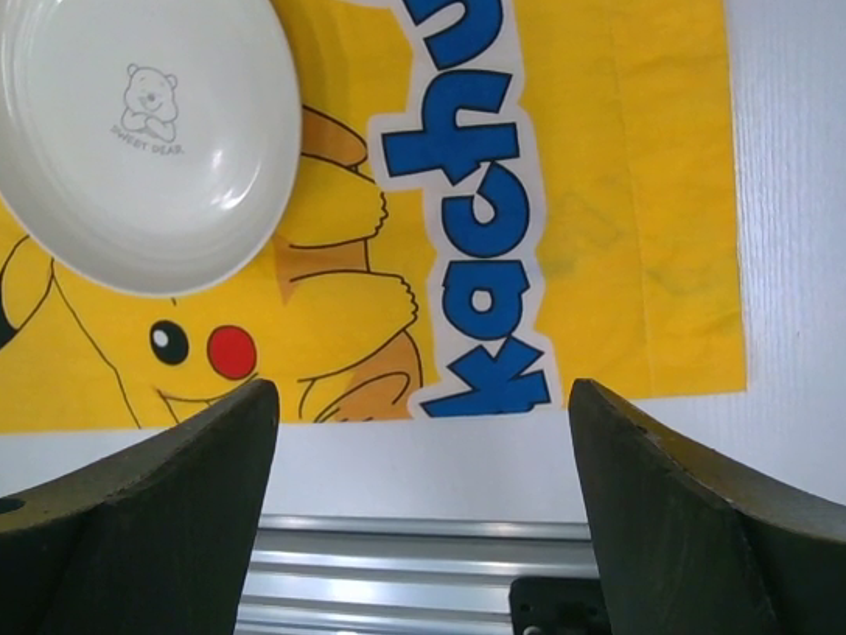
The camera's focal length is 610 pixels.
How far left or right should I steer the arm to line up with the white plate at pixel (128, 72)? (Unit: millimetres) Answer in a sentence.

Relative to the jaws, the side-to-side position of the white plate at pixel (128, 72) is 160 millimetres to the left.

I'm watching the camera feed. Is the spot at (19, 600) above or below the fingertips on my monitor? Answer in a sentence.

The spot at (19, 600) appears below the fingertips in the 2D image.

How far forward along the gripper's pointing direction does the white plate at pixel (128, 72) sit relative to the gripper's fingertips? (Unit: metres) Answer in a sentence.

For the fingertips to be even with the white plate at pixel (128, 72), the arm must advance 0.222 metres.

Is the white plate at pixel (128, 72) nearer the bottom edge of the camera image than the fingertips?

No.

